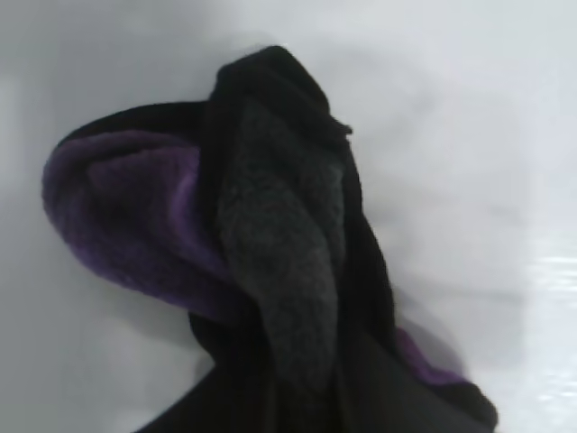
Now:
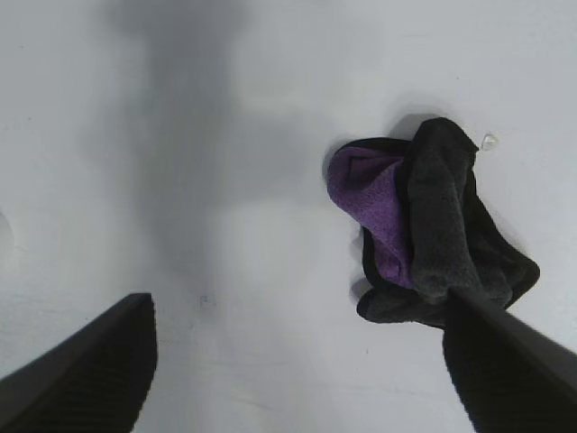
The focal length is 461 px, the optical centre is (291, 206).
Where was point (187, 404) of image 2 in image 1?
out of view
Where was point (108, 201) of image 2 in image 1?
out of view
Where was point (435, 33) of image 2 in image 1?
out of view
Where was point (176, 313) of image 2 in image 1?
out of view
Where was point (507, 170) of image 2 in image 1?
out of view
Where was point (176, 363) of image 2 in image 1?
out of view
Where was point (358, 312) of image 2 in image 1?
out of view
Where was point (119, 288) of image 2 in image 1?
out of view
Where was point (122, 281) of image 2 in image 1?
out of view
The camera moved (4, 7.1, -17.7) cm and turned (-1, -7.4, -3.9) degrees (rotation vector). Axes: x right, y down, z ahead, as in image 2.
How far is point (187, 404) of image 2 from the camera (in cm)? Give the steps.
In image 1: out of view, so can't triangulate
Depth ≈ 33.3 cm
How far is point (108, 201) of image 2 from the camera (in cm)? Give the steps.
In image 1: out of view, so can't triangulate
Depth ≈ 34.2 cm
